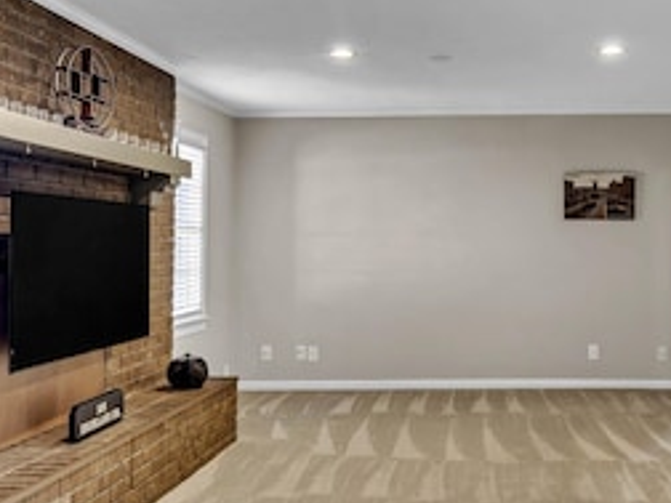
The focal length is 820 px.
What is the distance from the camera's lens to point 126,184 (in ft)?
15.5

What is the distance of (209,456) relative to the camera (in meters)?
4.99

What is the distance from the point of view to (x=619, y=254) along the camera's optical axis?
22.2 ft

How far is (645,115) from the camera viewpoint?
6.77 metres

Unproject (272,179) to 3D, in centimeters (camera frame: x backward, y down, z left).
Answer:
(-732, -64, 51)

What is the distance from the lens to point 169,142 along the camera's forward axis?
554 centimetres

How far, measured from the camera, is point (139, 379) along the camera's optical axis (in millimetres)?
4964

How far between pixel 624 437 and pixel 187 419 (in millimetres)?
2749

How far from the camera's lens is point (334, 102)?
6.58 metres

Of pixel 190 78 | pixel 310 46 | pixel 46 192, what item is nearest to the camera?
pixel 46 192

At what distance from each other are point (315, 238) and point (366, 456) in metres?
2.66

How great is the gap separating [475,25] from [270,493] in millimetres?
2635

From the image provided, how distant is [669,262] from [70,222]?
16.0ft

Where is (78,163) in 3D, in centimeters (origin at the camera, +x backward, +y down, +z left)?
(-418, -43, 121)

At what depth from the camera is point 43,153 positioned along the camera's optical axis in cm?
369

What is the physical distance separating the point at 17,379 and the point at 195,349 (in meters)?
2.62

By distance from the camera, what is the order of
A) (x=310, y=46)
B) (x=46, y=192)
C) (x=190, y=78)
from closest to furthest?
(x=46, y=192) → (x=310, y=46) → (x=190, y=78)

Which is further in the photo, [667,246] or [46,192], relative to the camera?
[667,246]

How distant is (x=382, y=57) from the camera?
496 cm

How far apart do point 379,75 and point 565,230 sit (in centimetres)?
239

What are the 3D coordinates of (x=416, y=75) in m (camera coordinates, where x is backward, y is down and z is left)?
(-5.48, -1.19, -0.57)

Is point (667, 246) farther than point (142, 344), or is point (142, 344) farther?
point (667, 246)
